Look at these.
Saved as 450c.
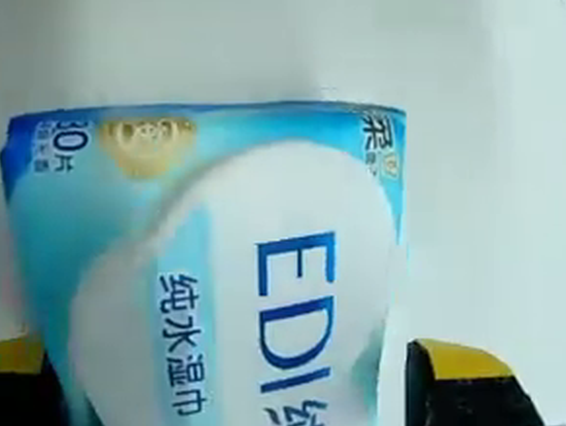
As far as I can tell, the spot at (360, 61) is 14.7 cm from the camera.
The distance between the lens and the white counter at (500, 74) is 18.2 cm.
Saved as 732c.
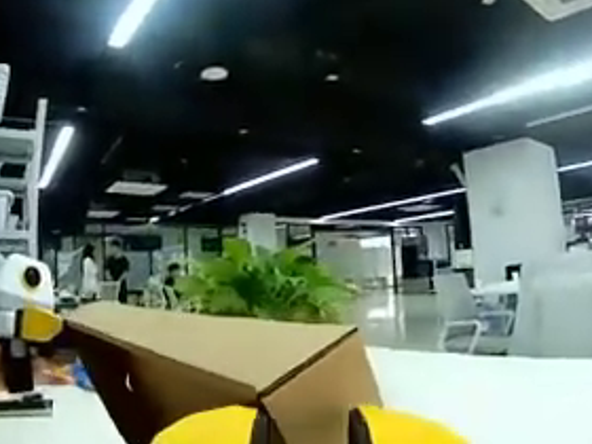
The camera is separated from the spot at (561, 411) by 56.5 cm.
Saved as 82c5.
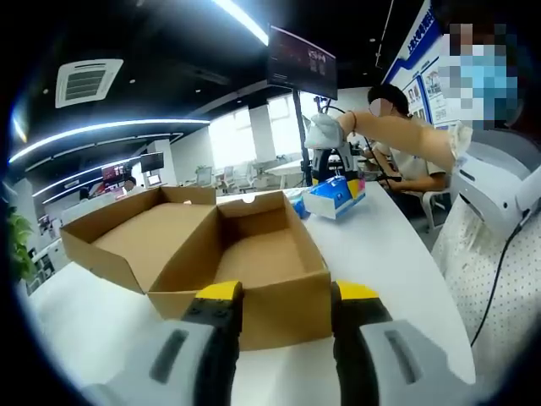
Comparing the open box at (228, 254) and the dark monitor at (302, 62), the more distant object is the dark monitor.
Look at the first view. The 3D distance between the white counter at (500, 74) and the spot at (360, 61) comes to 9.2 cm.
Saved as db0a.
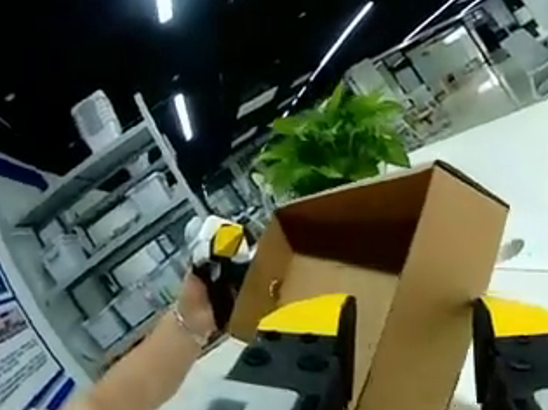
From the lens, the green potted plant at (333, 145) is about 73.6 cm away.
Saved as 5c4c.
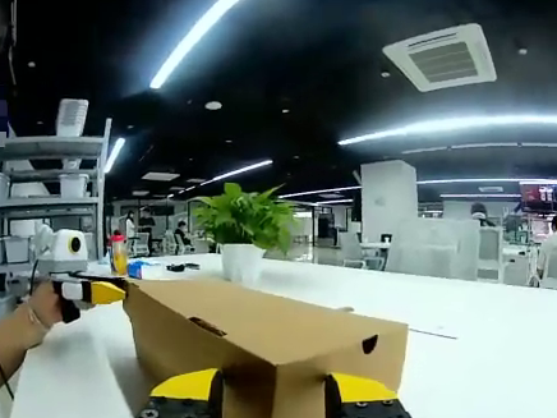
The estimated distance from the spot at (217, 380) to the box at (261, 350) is 2.6 cm.
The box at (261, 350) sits 11.2 cm from the camera.
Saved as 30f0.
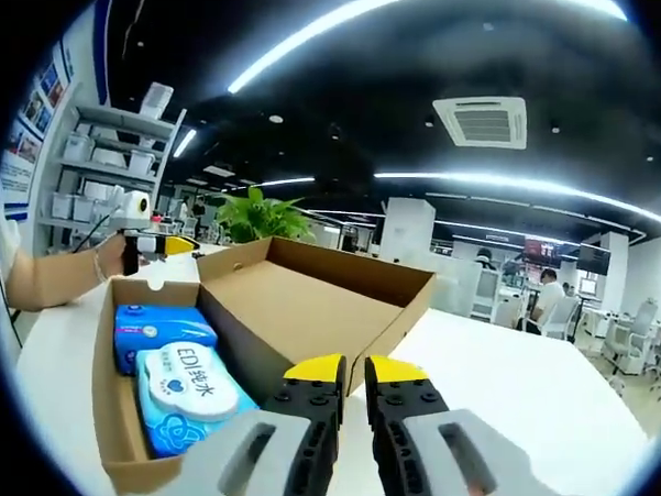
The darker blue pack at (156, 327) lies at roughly 19.7 cm from the camera.
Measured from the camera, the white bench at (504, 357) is 39.3 cm away.
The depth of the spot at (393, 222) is 554.8 cm.
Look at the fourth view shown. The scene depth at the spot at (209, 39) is 349.9 cm.
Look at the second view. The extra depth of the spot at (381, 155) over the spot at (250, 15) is 254.6 cm.
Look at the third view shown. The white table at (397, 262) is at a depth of 22.5 cm.
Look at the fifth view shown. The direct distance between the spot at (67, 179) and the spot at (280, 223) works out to 231.6 cm.
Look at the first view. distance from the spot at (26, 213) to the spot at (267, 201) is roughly 4.8 cm
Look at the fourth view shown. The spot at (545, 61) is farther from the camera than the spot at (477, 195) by 202.9 cm.
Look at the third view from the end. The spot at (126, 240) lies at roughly 247.7 cm from the camera.
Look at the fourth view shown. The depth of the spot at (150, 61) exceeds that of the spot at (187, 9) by 52.4 cm.
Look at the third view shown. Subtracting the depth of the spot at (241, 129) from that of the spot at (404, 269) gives -443.2 cm.
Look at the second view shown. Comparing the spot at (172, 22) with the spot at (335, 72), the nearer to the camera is the spot at (172, 22).
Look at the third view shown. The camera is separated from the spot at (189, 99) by 303.1 cm.
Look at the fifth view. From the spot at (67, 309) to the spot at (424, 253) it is 127.8 cm.
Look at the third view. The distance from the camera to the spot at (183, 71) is 190.8 cm.
